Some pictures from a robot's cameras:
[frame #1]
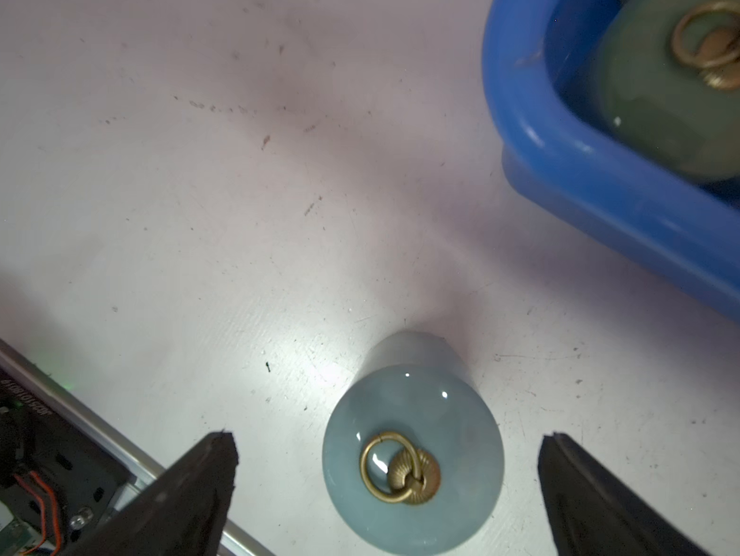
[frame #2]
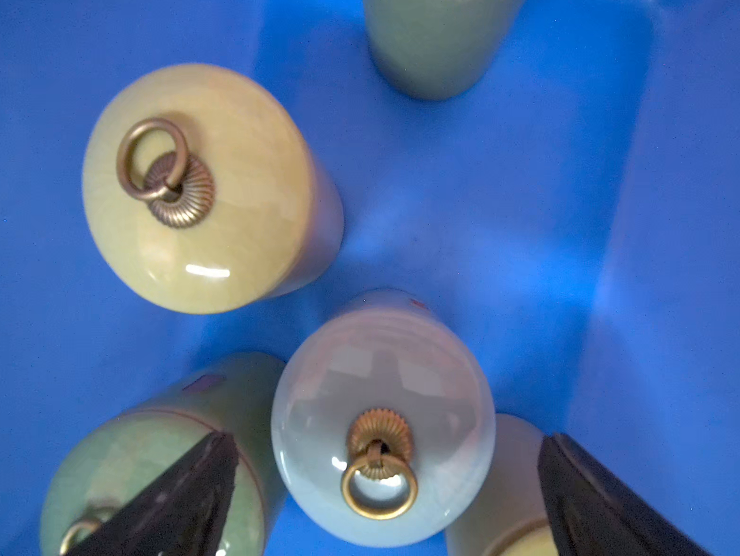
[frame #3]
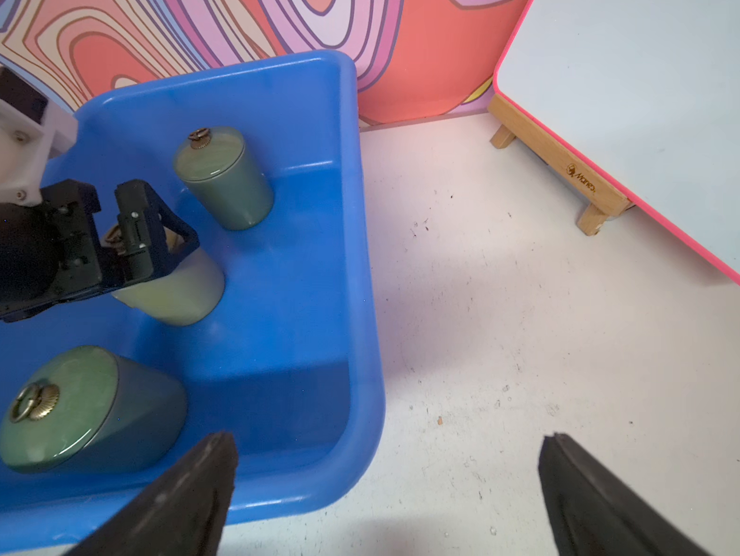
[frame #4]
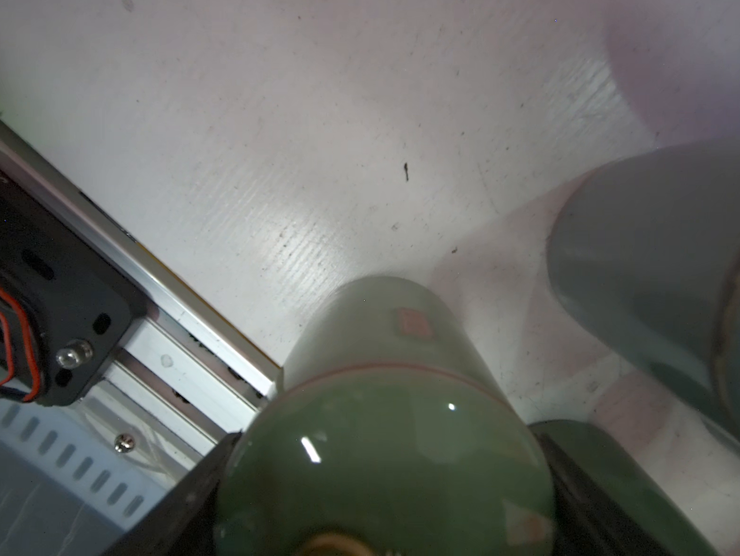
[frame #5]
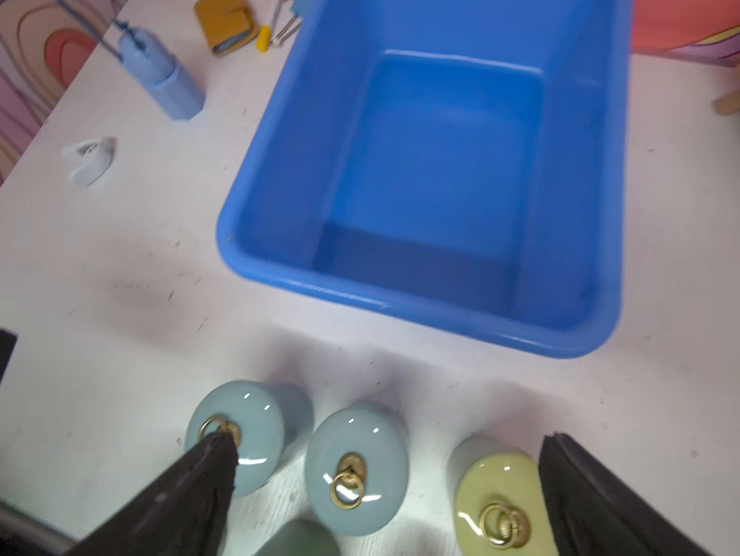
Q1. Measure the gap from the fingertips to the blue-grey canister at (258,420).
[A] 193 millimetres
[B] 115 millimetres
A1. [A]

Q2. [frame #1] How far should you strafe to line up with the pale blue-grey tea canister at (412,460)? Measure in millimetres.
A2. 7 millimetres to the right

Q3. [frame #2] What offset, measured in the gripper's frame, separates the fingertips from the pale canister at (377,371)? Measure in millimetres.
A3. 6 millimetres to the left, 12 millimetres up, 19 millimetres forward

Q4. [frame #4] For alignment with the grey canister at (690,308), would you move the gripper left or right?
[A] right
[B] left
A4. [A]

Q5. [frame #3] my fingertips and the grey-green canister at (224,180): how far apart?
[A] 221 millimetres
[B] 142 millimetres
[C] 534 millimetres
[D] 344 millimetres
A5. [D]

